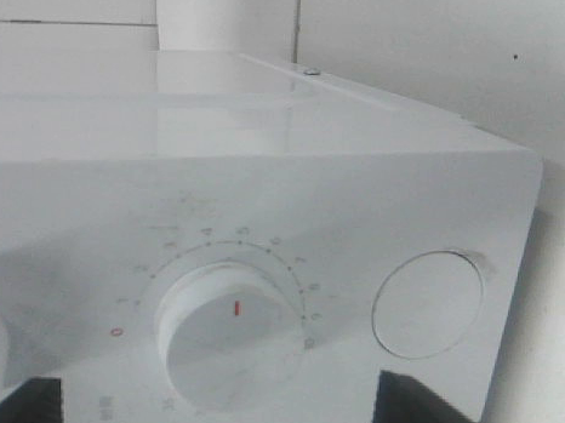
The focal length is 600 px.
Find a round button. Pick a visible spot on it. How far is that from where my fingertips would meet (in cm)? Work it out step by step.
Where the fingertips would meet: at (216, 419), depth ≈ 12.0 cm
Round button: at (230, 337), depth ≈ 15.0 cm
Ahead = object depth - fingertip depth = 15.0 - 12.0 = 3.0 cm
Right of the fingertips ≈ 0.4 cm
Down from the fingertips ≈ -1.3 cm
Total distance = √(ahead² + right² + down²) = √(3.0² + 0.4² + (-1.3)²) = 3.3 cm
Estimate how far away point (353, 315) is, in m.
0.175
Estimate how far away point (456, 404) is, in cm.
20.1
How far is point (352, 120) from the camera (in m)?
0.198
